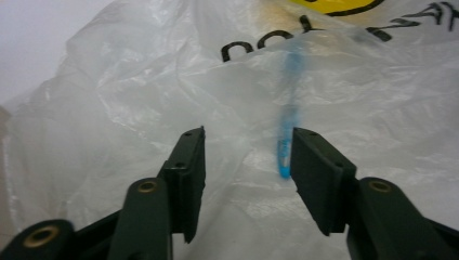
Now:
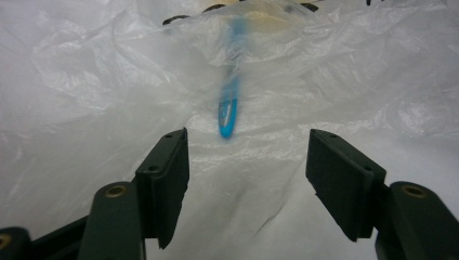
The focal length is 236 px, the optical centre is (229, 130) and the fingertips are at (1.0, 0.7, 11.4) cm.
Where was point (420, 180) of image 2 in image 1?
out of view
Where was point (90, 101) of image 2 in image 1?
[151, 136]
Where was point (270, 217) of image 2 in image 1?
out of view
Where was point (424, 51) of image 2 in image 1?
out of view
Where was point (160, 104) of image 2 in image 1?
[219, 140]
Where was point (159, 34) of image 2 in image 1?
[222, 69]
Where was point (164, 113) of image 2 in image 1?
[223, 149]
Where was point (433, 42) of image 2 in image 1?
out of view
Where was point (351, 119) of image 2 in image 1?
[424, 164]
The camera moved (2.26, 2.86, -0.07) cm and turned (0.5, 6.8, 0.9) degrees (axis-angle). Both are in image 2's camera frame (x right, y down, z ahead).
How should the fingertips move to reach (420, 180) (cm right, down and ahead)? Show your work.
Same point in image 1: out of view, so can't triangulate
Depth by eye ≈ 14.9 cm
Right of the camera = (x - centre x) * depth / focal length = (420 - 229) * 14.9 / 236 = 12.1 cm
Down from the camera = (y - centre y) * depth / focal length = (180 - 130) * 14.9 / 236 = 3.2 cm
From the fingertips = (right, down, depth) - fingertips = (12.1, 3.2, 14.9) - (1.0, 0.7, 11.4) = (11.1, 2.5, 3.5) cm
Between the fingers? no
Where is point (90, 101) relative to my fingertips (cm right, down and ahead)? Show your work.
Same point in image 1: (151, 136)
Lens distortion: small
With the camera's turn undone = (151, 136) rotated by (-0.5, -6.8, -0.9) degrees = (119, 140)
Shift in y = 140 - 101 = 39 px
Pixels from centre = 140 - 130 = 10 px
Depth = (focal length * move down - pixels from centre * move ahead) / shift = (236 * 2.86 - 10 * (-0.07)) / 39 = (674.96 - (-0.7)) / 39 = 675.66 / 39 = 17.3 cm
Right of the camera = (x - centre x) * depth / focal length = (90 - 229) * 17.3 / 236 = -10.2 cm
Down from the camera = (y - centre y) * depth / focal length = (101 - 130) * 17.3 / 236 = -2.1 cm
From the fingertips = (right, down, depth) - fingertips = (-10.2, -2.1, 17.3) - (1.0, 0.7, 11.4) = (-11.2, -2.8, 5.9) cm
Between the fingers? no
